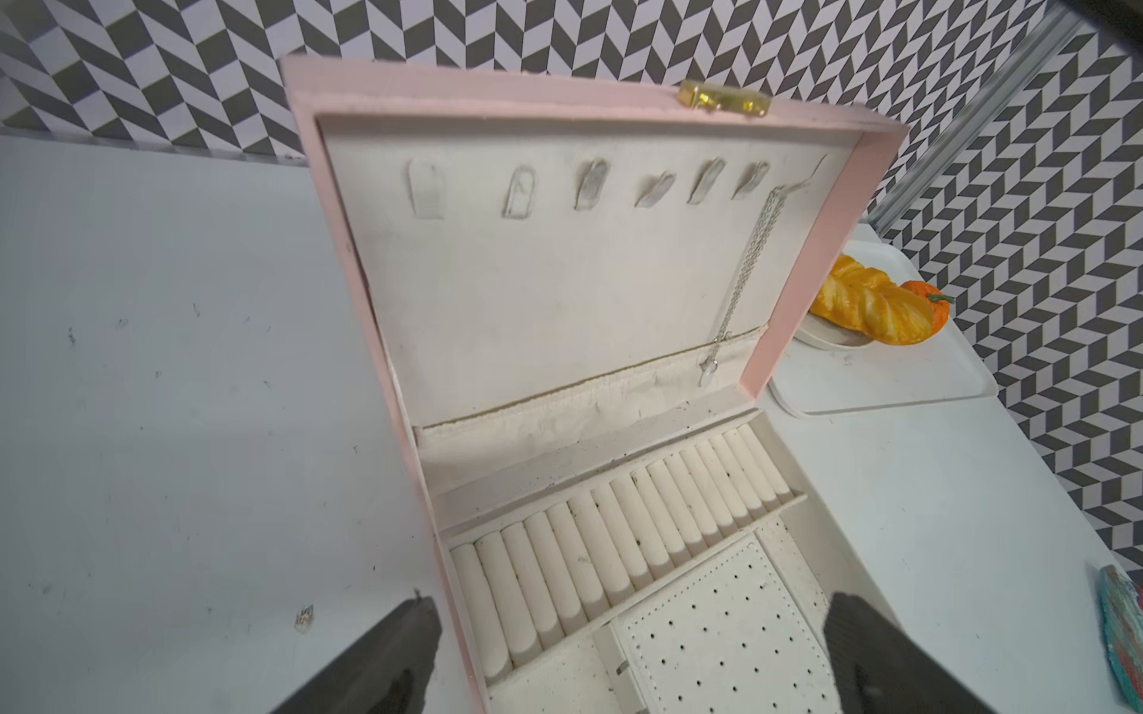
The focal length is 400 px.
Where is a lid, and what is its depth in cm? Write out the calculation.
Position in the image: (545, 269)
Endpoints: (570, 384), (594, 80)
Size in pixels = √((594 - 570)² + (384 - 80)²) = 305 px
Physical size ≈ 13.1 cm
Depth = focal length · physical size / size in pixels = 400 · 13.1 / 305 = 17.2 cm
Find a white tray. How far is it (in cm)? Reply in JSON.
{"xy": [823, 382], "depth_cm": 45.5}
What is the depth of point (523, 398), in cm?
21.0
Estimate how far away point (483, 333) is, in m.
0.168
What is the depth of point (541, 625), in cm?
21.1
